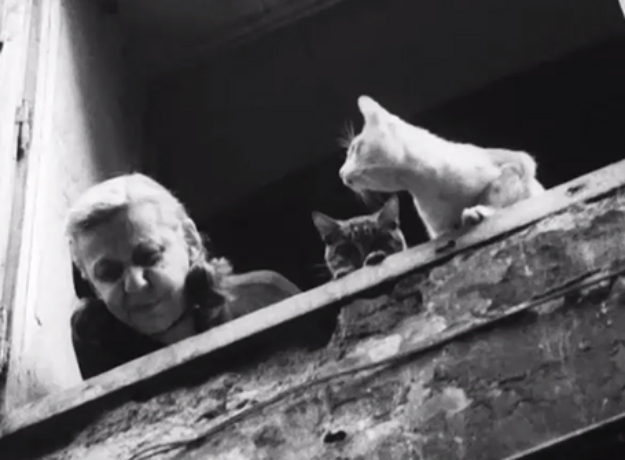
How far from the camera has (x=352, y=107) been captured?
5.46 m

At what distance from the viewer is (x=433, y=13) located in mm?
5214

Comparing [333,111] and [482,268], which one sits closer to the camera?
[482,268]

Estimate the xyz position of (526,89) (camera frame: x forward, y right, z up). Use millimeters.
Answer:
(5381, 854, 558)

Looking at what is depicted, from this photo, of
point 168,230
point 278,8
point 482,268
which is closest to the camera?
point 482,268

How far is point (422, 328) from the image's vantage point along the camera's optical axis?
9.90 feet

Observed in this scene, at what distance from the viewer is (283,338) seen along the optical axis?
316cm

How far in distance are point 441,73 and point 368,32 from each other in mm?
373

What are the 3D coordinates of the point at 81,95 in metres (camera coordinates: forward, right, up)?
(4.43, -0.76, 0.44)

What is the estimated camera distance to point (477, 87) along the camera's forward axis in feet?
17.8

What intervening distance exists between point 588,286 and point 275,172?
2.79m

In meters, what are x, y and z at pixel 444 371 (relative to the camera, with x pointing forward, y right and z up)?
(2.91, 0.28, -0.30)

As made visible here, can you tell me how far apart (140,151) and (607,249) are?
244 centimetres

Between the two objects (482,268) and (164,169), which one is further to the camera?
(164,169)

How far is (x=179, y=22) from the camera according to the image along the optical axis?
508 cm

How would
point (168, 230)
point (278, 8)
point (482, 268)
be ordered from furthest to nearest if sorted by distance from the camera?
point (278, 8) → point (168, 230) → point (482, 268)

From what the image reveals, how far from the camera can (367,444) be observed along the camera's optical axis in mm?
2867

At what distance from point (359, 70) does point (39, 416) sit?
249 cm

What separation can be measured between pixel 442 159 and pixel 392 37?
71.7 inches

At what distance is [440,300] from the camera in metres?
3.05

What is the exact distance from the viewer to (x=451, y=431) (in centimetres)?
279

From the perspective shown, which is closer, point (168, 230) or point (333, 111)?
point (168, 230)

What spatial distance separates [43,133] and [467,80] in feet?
6.67
